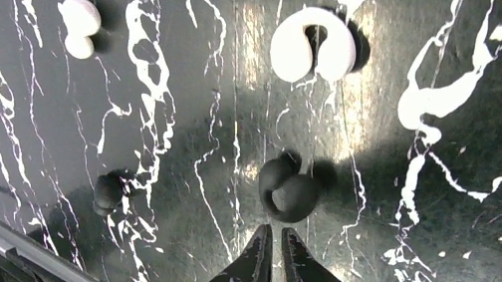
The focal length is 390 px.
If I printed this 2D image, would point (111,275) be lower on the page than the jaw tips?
yes
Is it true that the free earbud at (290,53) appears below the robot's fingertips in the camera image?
no
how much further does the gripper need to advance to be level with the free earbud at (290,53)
3.4 centimeters
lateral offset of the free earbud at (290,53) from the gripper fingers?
right: 0.5 centimeters
